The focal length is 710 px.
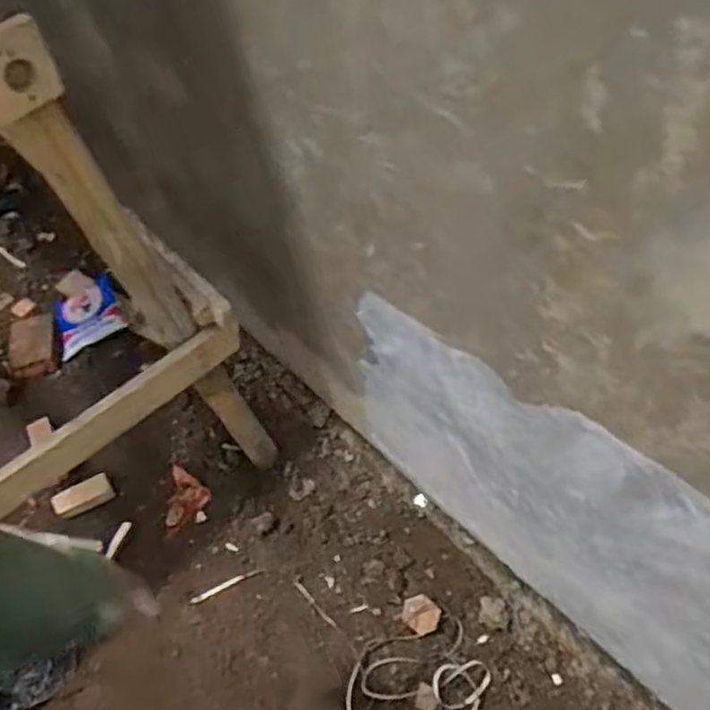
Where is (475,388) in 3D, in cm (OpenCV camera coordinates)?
(16.2, 4.6, 94.7)

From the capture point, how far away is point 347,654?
4.138 ft

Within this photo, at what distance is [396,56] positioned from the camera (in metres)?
0.700

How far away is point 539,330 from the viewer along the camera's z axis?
2.502 ft

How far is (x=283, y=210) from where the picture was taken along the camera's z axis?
103.7 cm

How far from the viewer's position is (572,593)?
1.132 m

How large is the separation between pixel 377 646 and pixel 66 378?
2.889 feet

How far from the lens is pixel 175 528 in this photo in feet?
4.567

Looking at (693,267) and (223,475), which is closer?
(693,267)

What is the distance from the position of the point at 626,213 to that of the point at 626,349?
153 millimetres

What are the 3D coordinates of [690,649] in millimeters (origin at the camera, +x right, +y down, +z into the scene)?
(464, 407, 965)

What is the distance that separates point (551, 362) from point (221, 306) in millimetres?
520

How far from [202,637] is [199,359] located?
0.545 meters

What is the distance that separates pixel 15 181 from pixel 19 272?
0.228m

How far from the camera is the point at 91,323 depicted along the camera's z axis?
5.098 feet

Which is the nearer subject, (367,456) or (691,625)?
(691,625)

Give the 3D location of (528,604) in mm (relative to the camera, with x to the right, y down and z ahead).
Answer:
(316, 455, 1274)

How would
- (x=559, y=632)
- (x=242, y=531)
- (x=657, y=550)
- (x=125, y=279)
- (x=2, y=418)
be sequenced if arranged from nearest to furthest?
1. (x=657, y=550)
2. (x=125, y=279)
3. (x=559, y=632)
4. (x=242, y=531)
5. (x=2, y=418)

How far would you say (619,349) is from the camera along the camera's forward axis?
0.686 metres

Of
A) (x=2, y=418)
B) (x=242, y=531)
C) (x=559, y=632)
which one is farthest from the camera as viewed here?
(x=2, y=418)

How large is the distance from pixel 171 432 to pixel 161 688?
48.7 centimetres

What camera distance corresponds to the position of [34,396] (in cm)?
154.8
